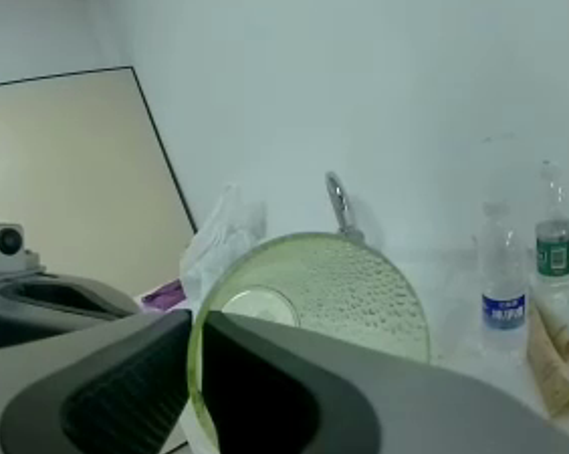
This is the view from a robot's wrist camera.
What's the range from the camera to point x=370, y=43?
Approx. 60.8 cm
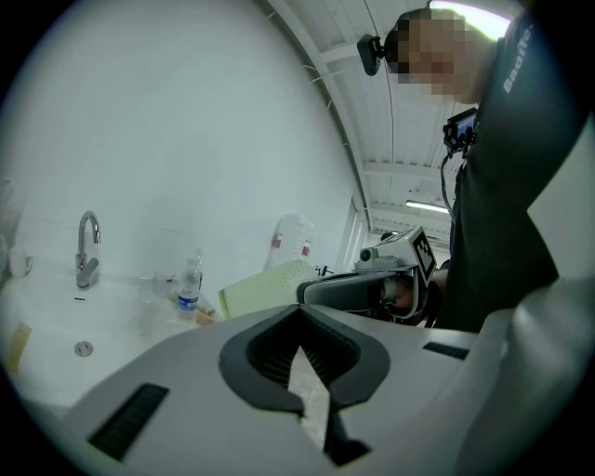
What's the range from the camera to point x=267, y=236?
Approx. 98.1 cm
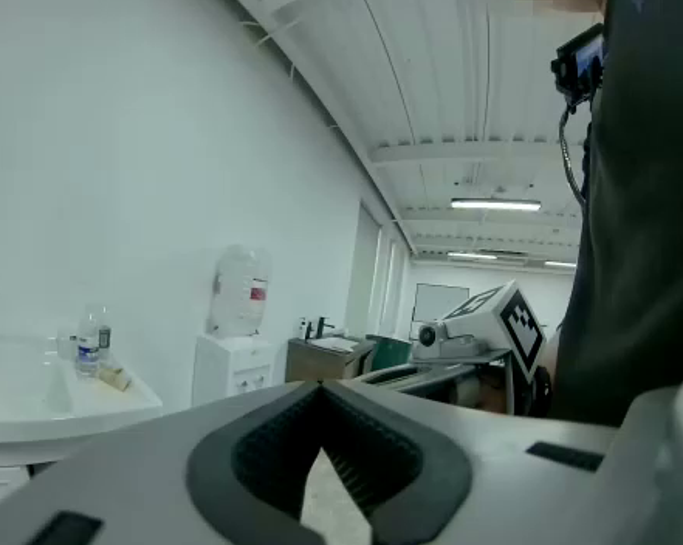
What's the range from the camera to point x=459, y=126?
Approx. 210.1 cm
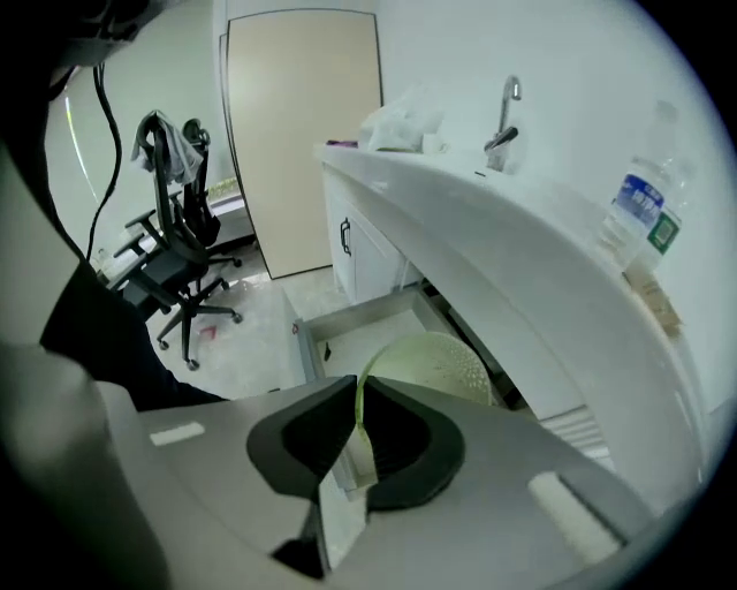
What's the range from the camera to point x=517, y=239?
Approx. 8.1 cm
